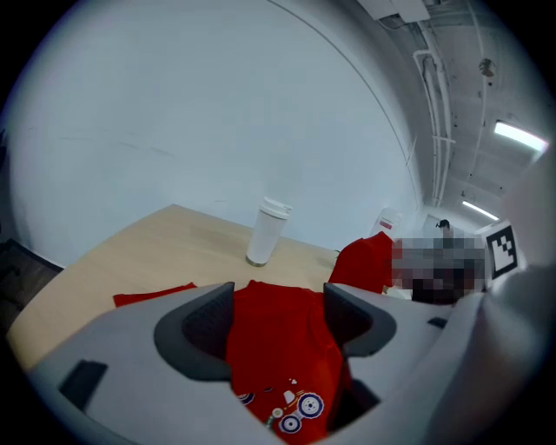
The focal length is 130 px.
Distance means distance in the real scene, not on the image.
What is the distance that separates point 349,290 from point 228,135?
68.5 centimetres

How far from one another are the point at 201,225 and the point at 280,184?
1.542ft

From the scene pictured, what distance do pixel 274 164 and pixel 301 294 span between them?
619mm

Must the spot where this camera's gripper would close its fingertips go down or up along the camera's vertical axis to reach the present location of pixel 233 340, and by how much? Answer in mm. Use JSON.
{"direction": "down", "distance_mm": 132}

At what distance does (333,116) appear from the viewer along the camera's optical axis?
689 mm

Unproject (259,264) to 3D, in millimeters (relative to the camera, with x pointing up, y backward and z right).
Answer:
(-128, -375, -63)

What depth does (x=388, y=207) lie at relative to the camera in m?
1.60

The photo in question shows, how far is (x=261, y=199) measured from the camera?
725 mm

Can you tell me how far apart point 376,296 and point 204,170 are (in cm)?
68.6

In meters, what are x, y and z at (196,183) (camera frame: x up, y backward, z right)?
(0.176, -0.542, -0.391)

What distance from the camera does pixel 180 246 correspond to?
309mm

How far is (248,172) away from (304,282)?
1.828 ft

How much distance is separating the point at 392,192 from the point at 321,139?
152.6 centimetres

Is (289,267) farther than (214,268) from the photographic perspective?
Yes

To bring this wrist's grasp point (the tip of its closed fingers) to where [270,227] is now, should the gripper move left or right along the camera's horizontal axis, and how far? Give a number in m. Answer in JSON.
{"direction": "left", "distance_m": 0.033}

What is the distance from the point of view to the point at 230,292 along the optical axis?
0.317ft

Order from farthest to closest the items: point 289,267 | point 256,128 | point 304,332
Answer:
point 256,128
point 289,267
point 304,332

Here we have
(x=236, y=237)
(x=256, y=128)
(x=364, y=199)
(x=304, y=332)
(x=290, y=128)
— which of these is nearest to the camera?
(x=304, y=332)

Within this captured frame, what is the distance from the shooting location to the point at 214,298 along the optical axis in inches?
2.94

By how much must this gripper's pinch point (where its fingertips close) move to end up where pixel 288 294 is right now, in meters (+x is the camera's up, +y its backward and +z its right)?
(-0.126, -0.189, 0.013)

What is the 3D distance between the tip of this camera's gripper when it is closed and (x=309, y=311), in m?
0.22

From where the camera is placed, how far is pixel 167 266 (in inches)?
9.06

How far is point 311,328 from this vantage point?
0.730 feet

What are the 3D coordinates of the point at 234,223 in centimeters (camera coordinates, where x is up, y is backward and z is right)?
(-1.1, -60.8, -22.1)

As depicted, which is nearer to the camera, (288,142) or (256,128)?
(256,128)

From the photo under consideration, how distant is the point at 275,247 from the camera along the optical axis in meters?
0.55

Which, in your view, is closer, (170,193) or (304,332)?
(304,332)
